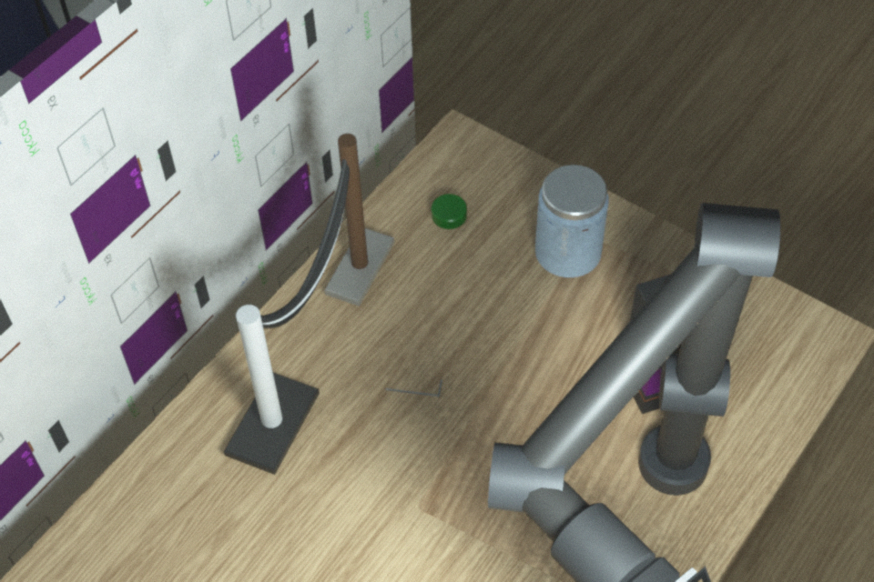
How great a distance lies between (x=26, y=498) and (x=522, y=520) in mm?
622

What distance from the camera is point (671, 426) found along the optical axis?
61.94 inches

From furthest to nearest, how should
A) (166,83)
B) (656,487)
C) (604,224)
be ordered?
1. (604,224)
2. (656,487)
3. (166,83)

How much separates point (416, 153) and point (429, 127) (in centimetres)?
90.2

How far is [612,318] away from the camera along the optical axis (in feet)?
5.943

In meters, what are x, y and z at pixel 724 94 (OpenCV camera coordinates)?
(0.608, -0.417, 2.915)

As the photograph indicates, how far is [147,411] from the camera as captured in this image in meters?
1.876

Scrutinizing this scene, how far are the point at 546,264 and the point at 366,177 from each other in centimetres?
38.1

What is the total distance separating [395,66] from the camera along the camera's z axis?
6.539ft

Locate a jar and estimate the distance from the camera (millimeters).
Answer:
(571,221), 1751 millimeters

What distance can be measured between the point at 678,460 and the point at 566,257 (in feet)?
1.073

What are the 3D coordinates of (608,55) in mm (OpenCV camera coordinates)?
(372, -510, 2985)

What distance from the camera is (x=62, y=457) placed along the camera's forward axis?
1.752m

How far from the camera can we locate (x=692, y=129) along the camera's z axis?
2859 millimetres

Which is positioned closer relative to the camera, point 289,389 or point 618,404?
point 618,404

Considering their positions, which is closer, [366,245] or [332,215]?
[332,215]

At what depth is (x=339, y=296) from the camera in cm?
182.7

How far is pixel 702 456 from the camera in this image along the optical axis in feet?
5.423
